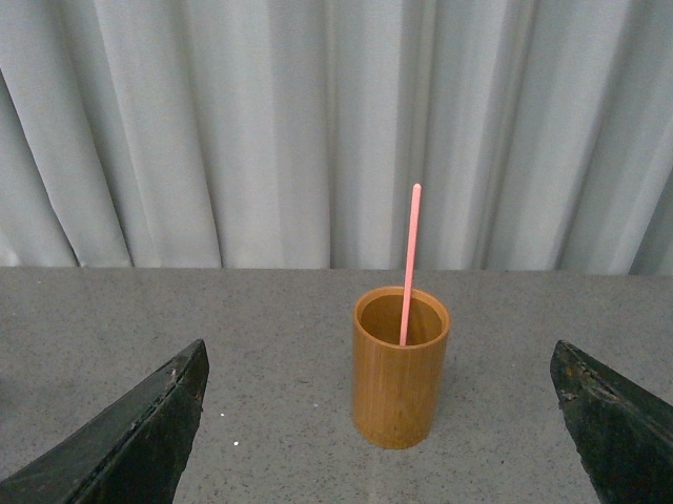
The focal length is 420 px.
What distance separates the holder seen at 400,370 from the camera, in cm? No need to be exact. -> 33
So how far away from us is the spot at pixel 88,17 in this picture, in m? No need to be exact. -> 0.50
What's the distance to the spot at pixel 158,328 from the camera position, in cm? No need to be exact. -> 54
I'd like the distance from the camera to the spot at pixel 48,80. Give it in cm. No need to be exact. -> 51
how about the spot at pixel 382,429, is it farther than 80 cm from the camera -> nope
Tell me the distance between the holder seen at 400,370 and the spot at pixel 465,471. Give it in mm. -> 125
